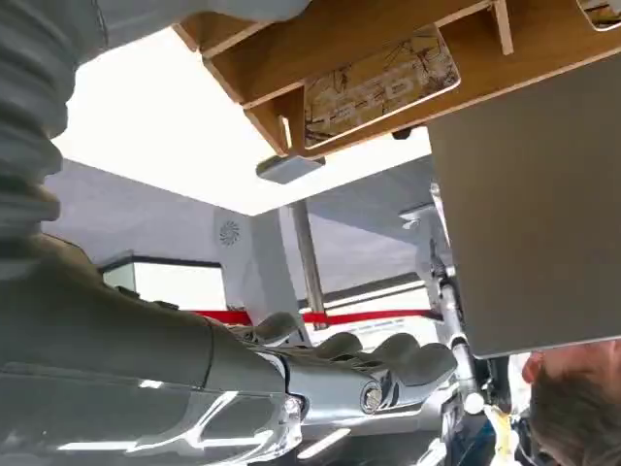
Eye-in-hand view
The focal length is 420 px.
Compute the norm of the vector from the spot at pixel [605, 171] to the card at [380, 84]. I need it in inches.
7.7 in.
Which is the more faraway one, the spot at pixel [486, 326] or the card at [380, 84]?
The spot at pixel [486, 326].
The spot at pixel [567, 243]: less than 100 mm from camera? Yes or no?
No.
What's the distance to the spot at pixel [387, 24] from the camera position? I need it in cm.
15.2 cm.
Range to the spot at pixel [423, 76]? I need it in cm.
13.2 cm.
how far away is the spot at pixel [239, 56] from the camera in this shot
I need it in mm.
177 mm.
